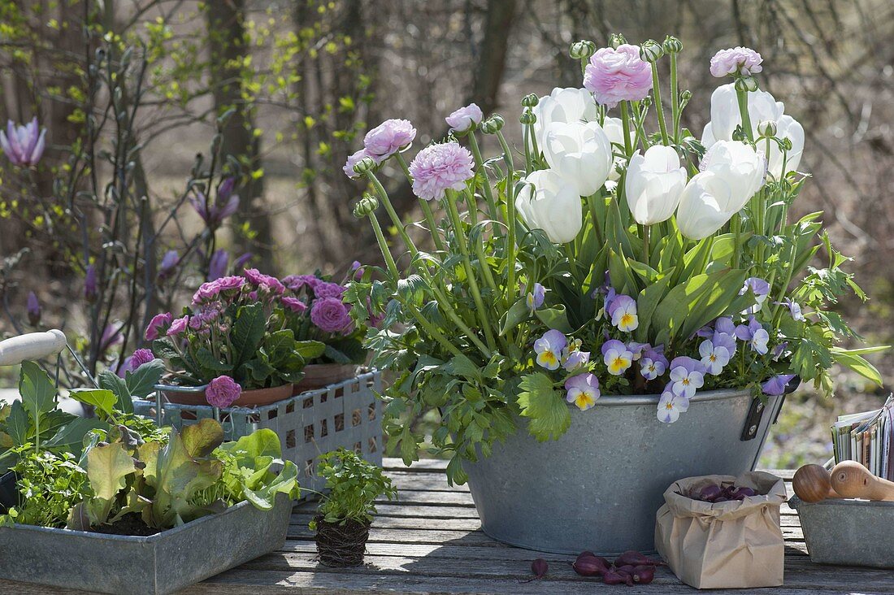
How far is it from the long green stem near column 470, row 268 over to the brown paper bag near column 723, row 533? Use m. 0.31 meters
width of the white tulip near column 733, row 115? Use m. 0.07 meters
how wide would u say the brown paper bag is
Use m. 0.11 meters
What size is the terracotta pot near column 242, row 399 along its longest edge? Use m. 0.12 meters
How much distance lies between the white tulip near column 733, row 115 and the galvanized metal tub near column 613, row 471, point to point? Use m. 0.34 meters
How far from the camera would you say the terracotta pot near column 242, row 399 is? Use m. 1.45 meters
